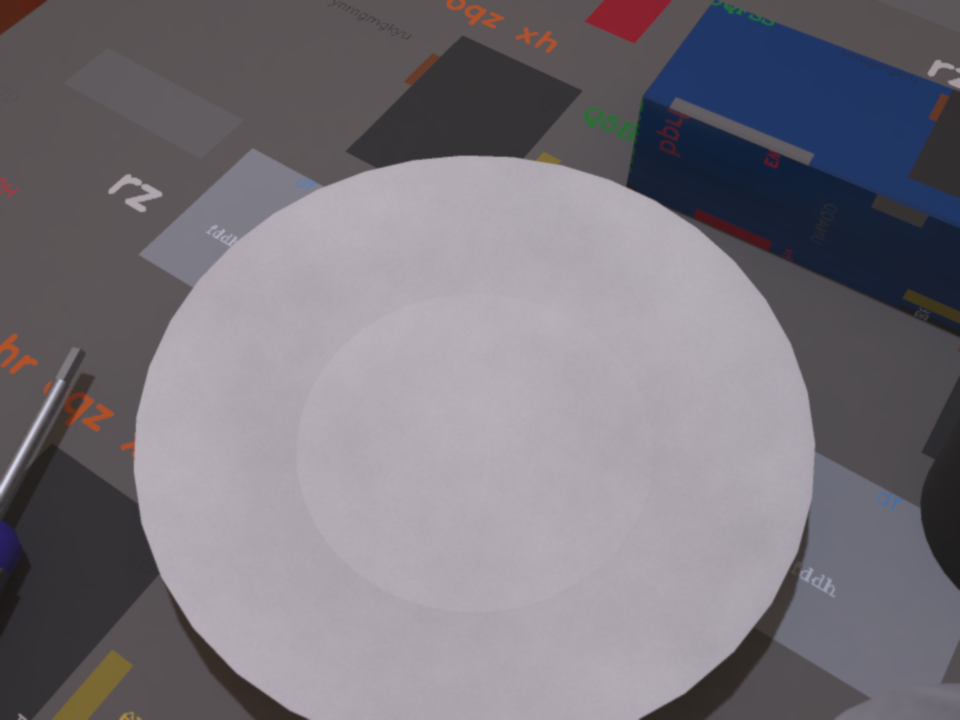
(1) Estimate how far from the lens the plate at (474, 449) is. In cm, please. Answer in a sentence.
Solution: I'd estimate 26 cm.
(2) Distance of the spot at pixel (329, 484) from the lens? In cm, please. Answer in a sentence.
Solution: It's roughly 25 cm from the lens.
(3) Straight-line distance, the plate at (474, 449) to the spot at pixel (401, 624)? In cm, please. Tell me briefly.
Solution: Estimated: 5 cm.
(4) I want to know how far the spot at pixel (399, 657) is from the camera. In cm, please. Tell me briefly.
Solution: 22 cm from the camera.
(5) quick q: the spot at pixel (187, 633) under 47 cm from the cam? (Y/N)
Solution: Y
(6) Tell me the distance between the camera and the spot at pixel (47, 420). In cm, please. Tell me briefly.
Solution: Looks like 25 cm.
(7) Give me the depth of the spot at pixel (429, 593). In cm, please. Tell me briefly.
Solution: Around 24 cm.
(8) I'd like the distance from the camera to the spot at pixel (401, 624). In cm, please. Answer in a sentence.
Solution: It's about 23 cm away.
